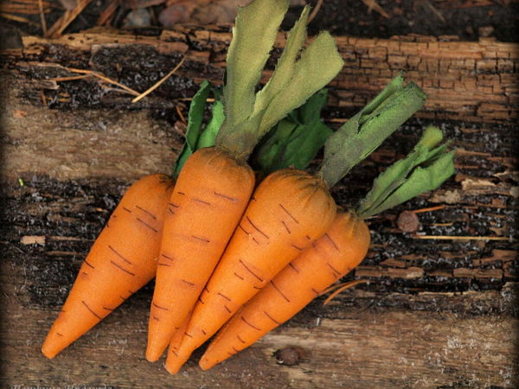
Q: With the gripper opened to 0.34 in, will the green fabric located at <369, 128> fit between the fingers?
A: no
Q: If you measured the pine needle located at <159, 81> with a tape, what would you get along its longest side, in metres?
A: Looks like 0.044 m.
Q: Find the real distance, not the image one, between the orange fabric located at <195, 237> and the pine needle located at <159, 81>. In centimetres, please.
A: Approximately 12.5 cm.
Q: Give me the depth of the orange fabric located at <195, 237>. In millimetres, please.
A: It's 484 mm away.
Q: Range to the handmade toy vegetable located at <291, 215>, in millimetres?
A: Its depth is about 479 mm.
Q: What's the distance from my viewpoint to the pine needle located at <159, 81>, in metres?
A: It's roughly 0.558 m from the lens.
